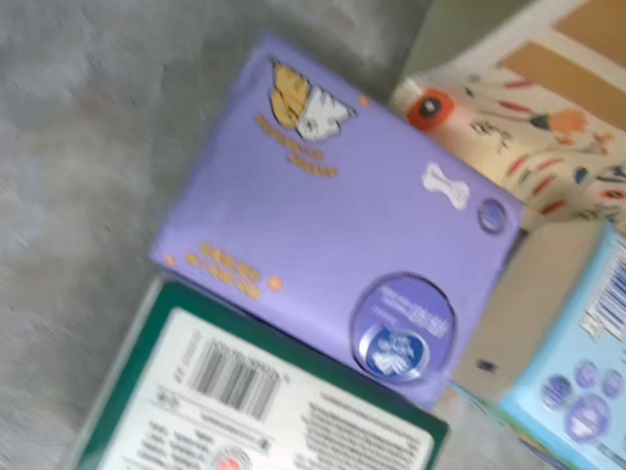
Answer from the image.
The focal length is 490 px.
the purple pack located at x=329, y=220 measured width: 3.7 in
the light blue pack located at x=598, y=361 range from camera: 8.7 in
line length the green pack located at x=242, y=437 to the purple pack located at x=329, y=220: 3.4 in
